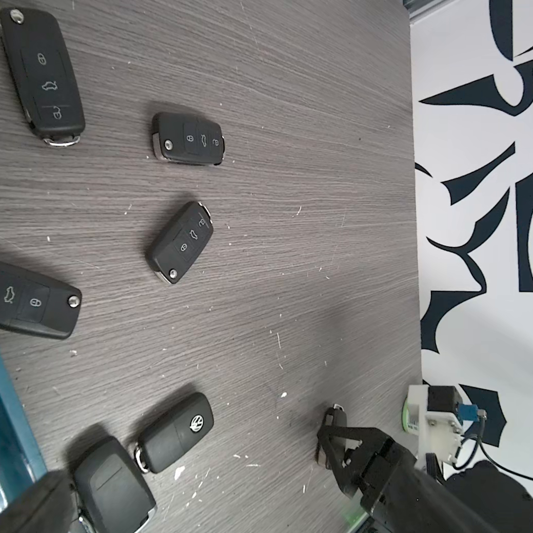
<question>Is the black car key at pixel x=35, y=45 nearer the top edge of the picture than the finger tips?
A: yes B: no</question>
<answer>A: yes</answer>
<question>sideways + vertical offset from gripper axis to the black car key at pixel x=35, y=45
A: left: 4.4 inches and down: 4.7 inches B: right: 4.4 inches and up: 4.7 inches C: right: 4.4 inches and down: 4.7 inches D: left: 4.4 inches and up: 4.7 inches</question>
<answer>D: left: 4.4 inches and up: 4.7 inches</answer>
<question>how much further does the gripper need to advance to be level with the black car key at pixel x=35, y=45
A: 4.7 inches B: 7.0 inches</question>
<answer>B: 7.0 inches</answer>
